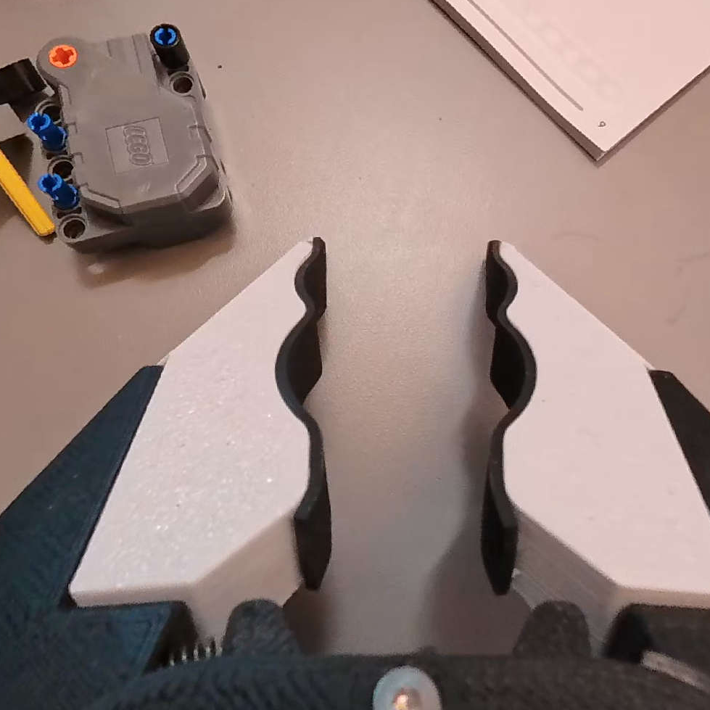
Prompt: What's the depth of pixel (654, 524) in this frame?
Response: Approximately 6.8 cm.

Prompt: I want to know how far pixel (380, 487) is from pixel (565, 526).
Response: I'd say 7.9 cm.

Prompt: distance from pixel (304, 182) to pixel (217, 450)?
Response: I'd say 9.8 cm.

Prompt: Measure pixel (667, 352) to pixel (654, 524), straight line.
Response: Estimated: 9.6 cm.

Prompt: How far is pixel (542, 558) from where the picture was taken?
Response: 7.0 cm.

